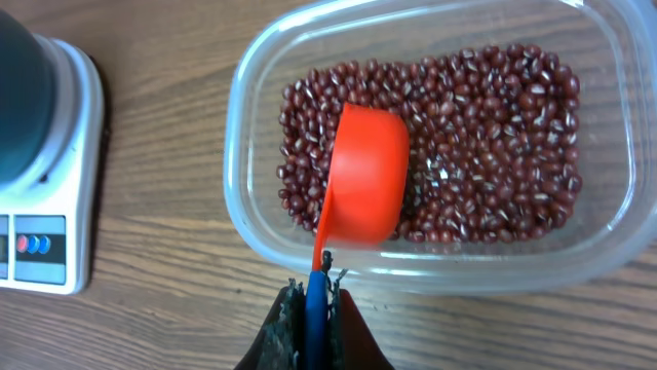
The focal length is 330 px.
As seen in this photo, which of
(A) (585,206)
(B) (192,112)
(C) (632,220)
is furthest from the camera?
(B) (192,112)

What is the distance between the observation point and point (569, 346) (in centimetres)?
15.6

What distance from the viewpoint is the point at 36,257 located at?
0.274m

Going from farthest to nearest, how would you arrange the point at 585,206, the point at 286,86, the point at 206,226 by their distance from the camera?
the point at 206,226 → the point at 286,86 → the point at 585,206

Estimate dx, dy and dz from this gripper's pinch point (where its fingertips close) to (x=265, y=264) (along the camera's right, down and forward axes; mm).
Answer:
(-39, 18, 124)

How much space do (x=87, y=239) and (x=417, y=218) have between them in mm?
263

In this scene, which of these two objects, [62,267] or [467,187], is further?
[62,267]

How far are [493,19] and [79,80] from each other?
31.1 centimetres

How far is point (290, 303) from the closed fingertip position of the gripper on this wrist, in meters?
0.020

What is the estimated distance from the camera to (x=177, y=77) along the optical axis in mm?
273

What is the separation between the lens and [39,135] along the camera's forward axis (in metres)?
0.247

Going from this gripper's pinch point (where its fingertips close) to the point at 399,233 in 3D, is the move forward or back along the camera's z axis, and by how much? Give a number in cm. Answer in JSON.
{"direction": "forward", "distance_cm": 7.3}

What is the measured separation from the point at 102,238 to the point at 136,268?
0.155ft

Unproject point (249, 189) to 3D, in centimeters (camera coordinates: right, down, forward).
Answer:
(-3.4, 0.3, 15.0)

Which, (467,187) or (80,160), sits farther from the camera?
(80,160)

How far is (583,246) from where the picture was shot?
0.348 feet

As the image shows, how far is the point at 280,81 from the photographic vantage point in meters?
0.168

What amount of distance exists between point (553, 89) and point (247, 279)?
0.199 metres

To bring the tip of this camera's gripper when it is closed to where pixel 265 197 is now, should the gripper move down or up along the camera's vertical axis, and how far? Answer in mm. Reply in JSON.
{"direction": "up", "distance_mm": 28}

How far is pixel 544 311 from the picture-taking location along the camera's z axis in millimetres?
161

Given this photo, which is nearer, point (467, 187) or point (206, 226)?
point (467, 187)

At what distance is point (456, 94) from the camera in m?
0.161

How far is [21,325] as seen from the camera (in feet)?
0.967

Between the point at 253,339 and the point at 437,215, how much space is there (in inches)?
5.58

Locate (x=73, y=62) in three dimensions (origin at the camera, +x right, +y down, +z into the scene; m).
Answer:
(-0.215, -0.103, 0.282)

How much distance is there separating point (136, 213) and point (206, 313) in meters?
0.103

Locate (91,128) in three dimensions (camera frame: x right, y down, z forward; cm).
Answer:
(-19.4, -4.5, 27.5)
